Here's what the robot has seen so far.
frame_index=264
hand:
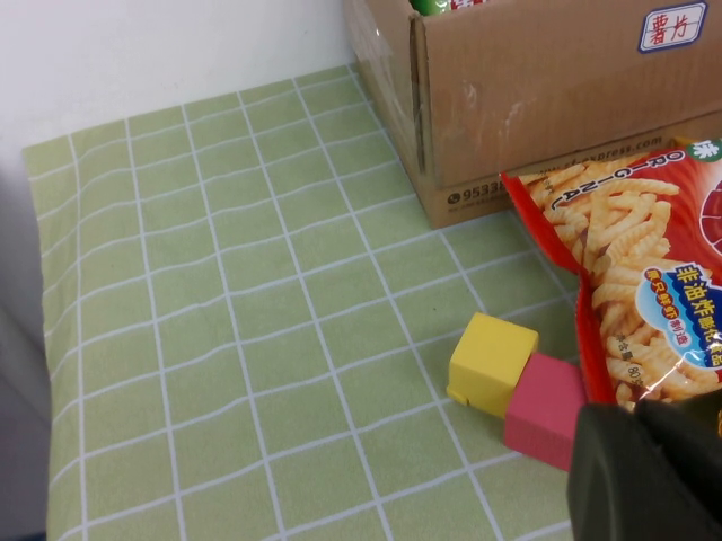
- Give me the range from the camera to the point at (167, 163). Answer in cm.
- Approximately 54.3 cm
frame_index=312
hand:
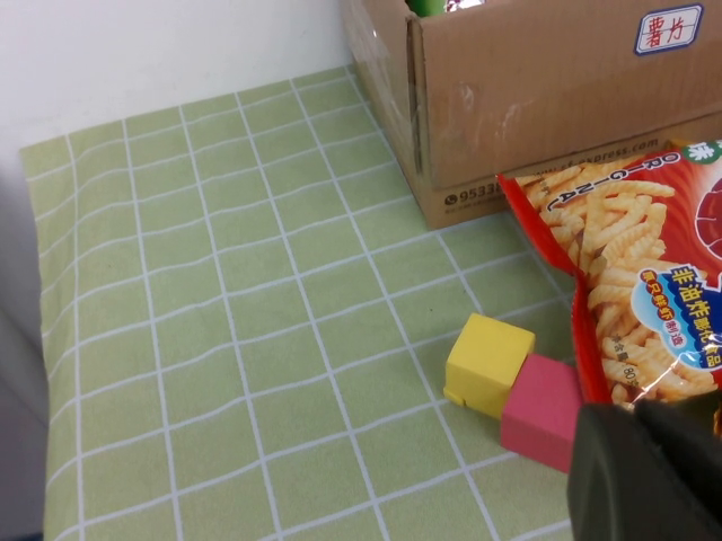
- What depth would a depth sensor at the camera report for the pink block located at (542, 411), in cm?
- Approximately 32.4 cm
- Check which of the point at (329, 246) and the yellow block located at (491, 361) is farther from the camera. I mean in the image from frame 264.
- The point at (329, 246)
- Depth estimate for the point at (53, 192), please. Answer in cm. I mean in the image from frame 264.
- Approximately 55.2 cm
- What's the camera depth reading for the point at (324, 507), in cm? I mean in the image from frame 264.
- Approximately 34.2 cm
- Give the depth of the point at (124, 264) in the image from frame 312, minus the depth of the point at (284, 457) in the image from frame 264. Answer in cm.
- 11.2 cm
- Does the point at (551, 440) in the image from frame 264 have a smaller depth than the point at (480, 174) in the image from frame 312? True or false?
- True
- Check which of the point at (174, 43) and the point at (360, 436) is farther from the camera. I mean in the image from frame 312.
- The point at (174, 43)
